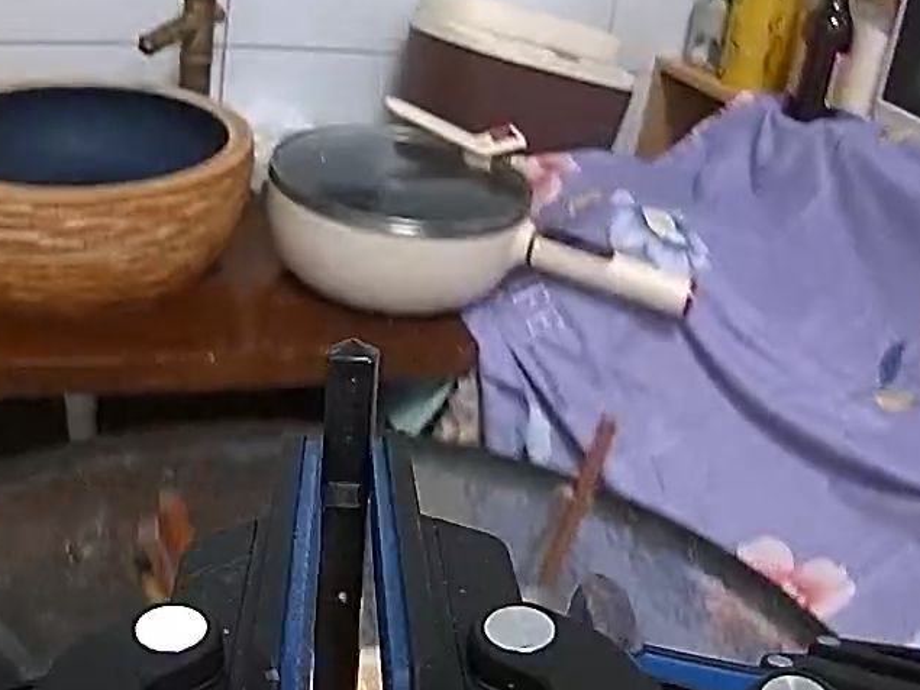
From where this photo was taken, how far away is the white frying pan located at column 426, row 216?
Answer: 85.8 centimeters
